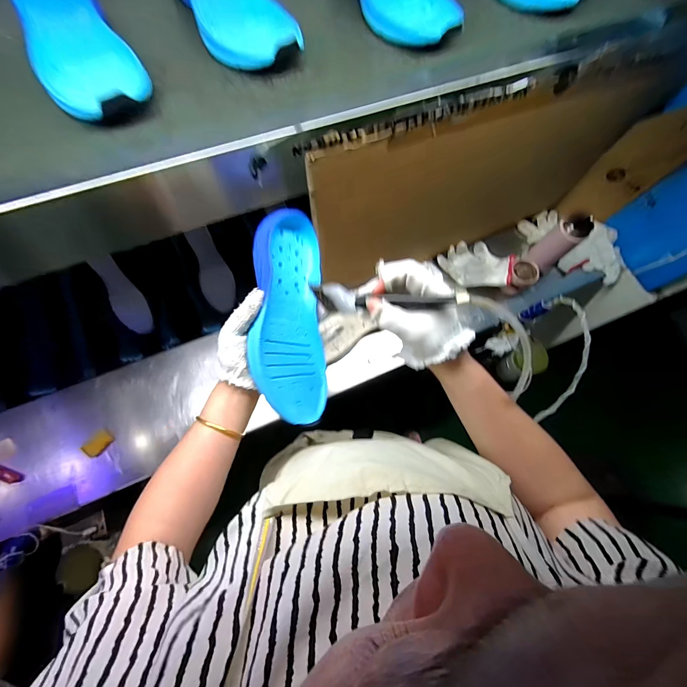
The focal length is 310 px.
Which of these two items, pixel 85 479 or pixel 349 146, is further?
pixel 85 479

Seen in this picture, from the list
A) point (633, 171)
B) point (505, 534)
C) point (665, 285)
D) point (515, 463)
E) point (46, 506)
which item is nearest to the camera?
point (505, 534)

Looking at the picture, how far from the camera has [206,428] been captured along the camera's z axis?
0.354 m

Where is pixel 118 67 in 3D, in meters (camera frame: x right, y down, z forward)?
(-0.248, -0.304, 0.341)

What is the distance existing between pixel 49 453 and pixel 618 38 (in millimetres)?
1210

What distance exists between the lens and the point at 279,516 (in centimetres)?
24.2

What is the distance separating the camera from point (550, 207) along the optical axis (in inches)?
33.26

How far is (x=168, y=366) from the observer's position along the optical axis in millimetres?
690

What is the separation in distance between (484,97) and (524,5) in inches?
6.84

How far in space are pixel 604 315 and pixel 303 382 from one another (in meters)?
0.980

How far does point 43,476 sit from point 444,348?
2.657ft

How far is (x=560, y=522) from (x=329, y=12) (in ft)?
2.112

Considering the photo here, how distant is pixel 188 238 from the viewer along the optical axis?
2.443ft

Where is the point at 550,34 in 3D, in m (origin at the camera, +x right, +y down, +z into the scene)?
(0.296, -0.440, 0.442)

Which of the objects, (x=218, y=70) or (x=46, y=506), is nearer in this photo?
(x=218, y=70)

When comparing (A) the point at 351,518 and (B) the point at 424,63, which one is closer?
(A) the point at 351,518

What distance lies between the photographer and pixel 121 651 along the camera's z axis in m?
0.191

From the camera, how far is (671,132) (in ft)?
1.931

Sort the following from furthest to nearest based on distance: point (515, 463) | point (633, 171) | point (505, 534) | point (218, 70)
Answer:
point (633, 171)
point (218, 70)
point (515, 463)
point (505, 534)

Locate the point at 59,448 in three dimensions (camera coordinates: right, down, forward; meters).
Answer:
(-0.586, 0.217, 0.639)

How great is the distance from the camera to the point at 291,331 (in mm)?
398

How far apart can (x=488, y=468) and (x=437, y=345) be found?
12.2 cm

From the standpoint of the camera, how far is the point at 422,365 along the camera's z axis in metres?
0.318
